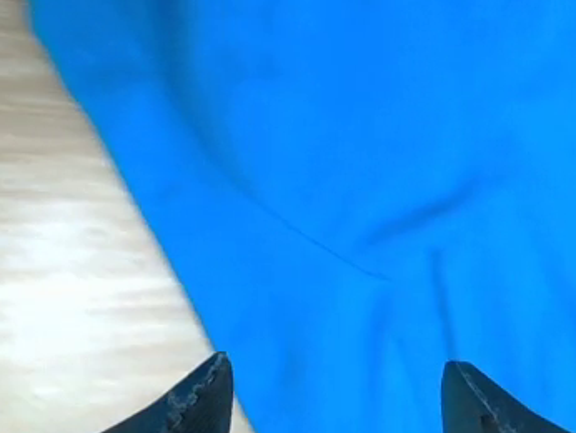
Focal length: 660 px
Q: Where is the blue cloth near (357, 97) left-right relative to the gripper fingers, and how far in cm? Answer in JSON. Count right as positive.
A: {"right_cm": 0.5}
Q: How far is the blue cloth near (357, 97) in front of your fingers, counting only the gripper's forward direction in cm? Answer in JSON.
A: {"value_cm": 13.4}
